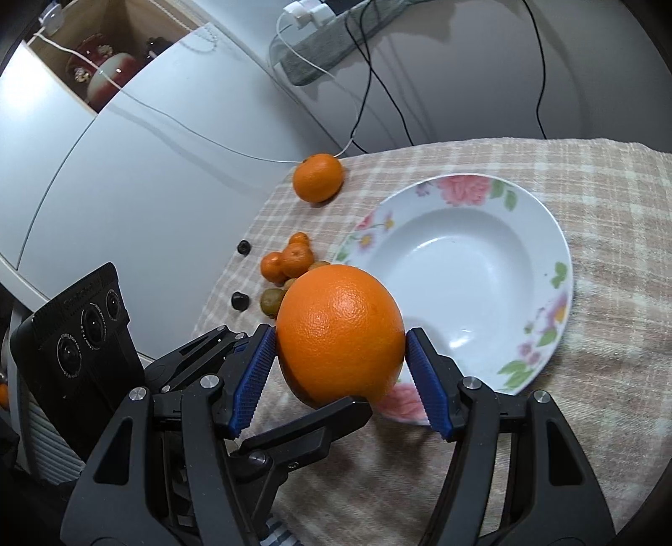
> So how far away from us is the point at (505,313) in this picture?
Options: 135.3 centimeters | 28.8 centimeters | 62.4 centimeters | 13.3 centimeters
13.3 centimeters
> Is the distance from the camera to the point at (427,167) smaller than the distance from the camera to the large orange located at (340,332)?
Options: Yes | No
No
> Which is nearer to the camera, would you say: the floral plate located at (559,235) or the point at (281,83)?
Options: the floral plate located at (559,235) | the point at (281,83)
the floral plate located at (559,235)
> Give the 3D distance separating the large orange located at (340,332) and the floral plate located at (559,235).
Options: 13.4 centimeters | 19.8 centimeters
13.4 centimeters
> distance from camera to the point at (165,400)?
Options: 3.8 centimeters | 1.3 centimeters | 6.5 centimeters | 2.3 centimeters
6.5 centimeters
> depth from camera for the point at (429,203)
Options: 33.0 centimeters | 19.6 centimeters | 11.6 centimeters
19.6 centimeters
